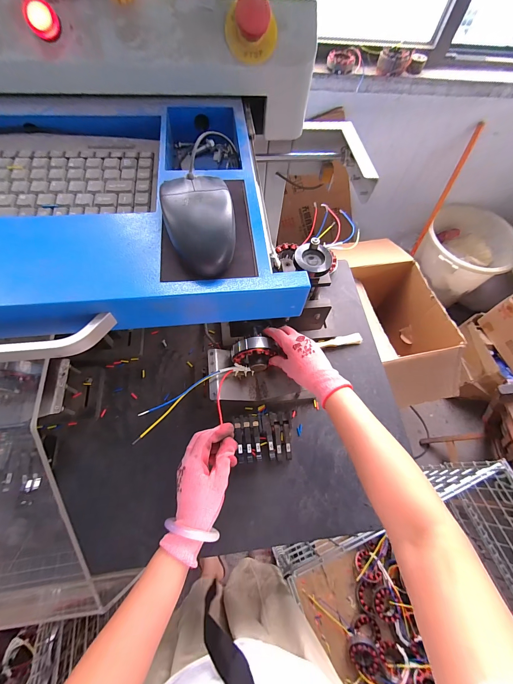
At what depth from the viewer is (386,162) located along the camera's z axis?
1156mm

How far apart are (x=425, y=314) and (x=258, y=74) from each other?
1026mm

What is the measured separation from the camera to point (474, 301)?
144.3 cm

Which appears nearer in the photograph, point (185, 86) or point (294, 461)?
point (185, 86)

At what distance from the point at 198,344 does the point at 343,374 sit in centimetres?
32.1

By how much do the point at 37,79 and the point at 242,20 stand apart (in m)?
0.238

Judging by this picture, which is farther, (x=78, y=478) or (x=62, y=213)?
(x=78, y=478)

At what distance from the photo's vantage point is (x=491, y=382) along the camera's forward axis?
45.03 inches

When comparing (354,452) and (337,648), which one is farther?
(337,648)

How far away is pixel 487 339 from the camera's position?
1.188 meters

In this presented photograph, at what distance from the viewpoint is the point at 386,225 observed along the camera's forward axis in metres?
1.358

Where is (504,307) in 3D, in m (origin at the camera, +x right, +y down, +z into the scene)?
(0.997, -0.139, 1.108)

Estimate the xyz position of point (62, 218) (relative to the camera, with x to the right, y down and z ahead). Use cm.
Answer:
(-19.2, -12.2, 27.3)

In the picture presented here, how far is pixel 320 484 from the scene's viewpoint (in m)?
0.497

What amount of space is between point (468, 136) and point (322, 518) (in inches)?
54.53

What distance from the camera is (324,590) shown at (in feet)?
3.055

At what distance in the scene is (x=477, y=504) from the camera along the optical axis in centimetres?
80.4

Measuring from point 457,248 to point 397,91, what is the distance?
78.6cm

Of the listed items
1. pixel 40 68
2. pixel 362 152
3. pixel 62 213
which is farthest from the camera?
pixel 362 152

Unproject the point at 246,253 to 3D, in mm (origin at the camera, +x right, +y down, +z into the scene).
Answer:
(-9, -78, 243)

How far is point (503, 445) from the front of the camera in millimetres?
903

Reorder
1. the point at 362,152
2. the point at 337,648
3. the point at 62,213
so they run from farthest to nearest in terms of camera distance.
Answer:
the point at 337,648, the point at 362,152, the point at 62,213

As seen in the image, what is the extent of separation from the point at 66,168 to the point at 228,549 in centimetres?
56.2
